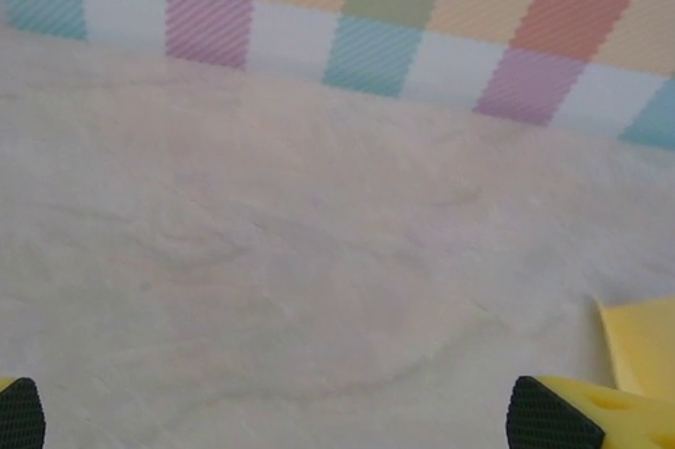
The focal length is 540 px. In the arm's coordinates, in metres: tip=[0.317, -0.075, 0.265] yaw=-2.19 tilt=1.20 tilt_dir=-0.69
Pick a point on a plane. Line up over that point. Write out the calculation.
Plane: at (656, 346)
Going straight down, the gripper lands: below the picture
Gap right in the picture ~ 0.325 m
Gap up in the picture ~ 0.146 m
Picture right, in the arm's axes = (cos(yaw), sin(yaw)) = (cos(-2.19), sin(-2.19)) = (-0.580, -0.814)
Picture up, in the arm's axes = (-sin(yaw), cos(yaw)) = (0.814, -0.580)
Move = gap right * picture right + gap up * picture up = 0.325 * (-0.580, -0.814) + 0.146 * (0.814, -0.580) = (-0.070, -0.349) m
Goal = tip + move = (0.317, -0.075) + (-0.070, -0.349) = (0.247, -0.424) m
Length of the move = sqrt((-0.070)**2 + (-0.349)**2) = 0.356 m
Lined up already (within 0.02 m)? 0.356 >= 0.02, so no
